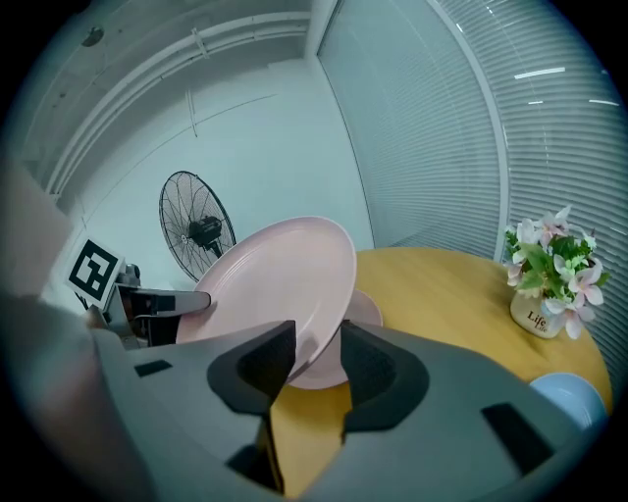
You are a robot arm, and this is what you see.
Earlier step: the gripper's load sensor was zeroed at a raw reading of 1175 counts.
Need to know how much deeper the surface at 332,165 is than the surface at 420,171.
Answer:
56.1 cm
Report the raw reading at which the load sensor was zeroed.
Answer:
The load sensor was zeroed at a raw reading of 1175 counts.
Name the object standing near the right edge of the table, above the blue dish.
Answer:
A pot of flowers
Range to the surface at 220,141?
Answer:
107.7 cm
Quick one: depth of the small pink plate seen at 365,309?
Answer:
28.7 cm
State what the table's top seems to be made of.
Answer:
Wood
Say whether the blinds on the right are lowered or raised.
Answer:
Lowered
How far apart, point to point, are the small pink plate seen at 365,309 and the surface at 332,165?
Answer:
127.6 cm
